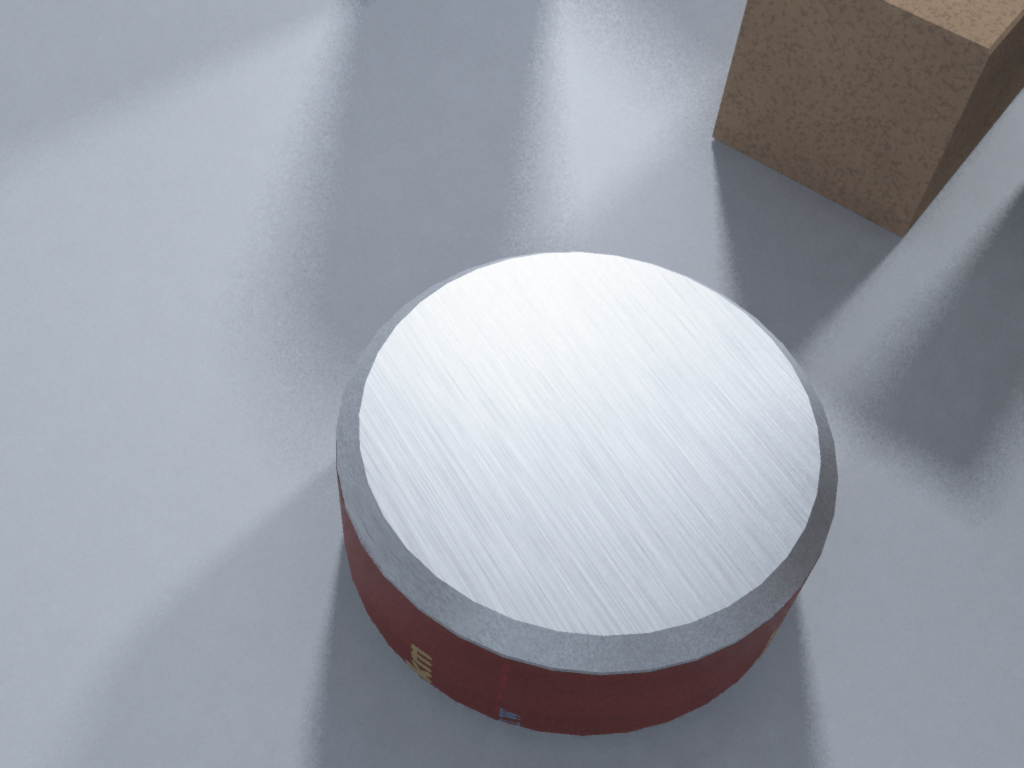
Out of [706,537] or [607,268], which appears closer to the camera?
[706,537]

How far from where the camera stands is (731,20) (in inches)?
12.66

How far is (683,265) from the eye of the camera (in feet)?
0.869

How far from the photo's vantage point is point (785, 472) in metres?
0.190

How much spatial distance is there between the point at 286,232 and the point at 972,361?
0.507 ft

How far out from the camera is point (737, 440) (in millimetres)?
194

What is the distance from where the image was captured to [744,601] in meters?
0.176

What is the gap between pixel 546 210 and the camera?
273 mm

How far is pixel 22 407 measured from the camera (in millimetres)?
231

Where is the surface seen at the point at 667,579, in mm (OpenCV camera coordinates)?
(24, 30, 177)

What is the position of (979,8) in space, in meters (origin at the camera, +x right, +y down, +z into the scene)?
(0.097, -0.078, 0.240)

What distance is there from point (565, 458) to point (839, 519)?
6.8 centimetres

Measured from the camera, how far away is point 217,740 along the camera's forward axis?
0.193 meters

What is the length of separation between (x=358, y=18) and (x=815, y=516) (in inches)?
7.68

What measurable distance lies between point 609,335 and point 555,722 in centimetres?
6.6

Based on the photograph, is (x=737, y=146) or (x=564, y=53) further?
(x=564, y=53)

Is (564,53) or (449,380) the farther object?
(564,53)
